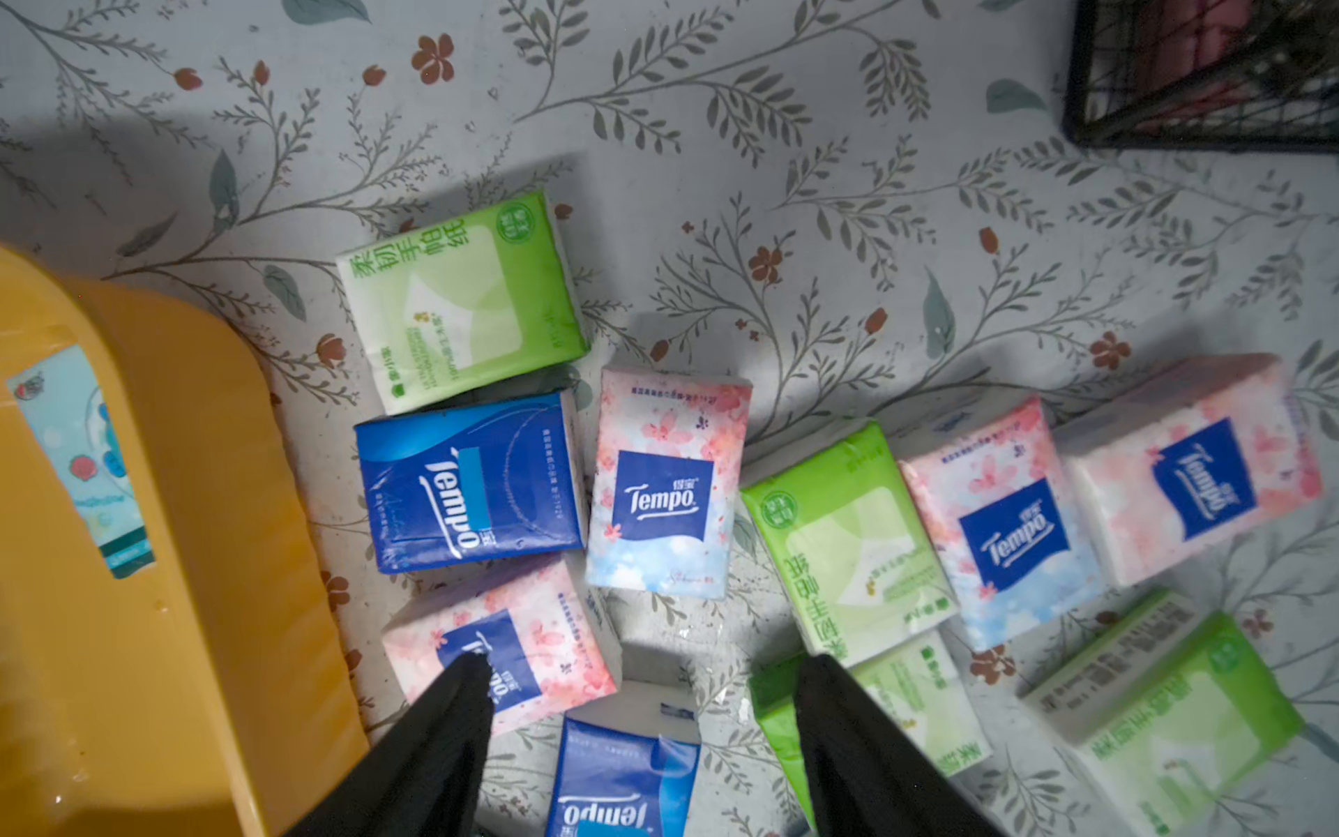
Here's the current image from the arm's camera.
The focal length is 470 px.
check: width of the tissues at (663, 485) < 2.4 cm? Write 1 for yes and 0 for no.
0
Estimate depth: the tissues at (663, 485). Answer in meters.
0.166
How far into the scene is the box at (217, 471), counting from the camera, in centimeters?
14.6
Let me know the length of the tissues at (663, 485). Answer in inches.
2.9
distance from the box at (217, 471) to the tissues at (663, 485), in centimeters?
14.1
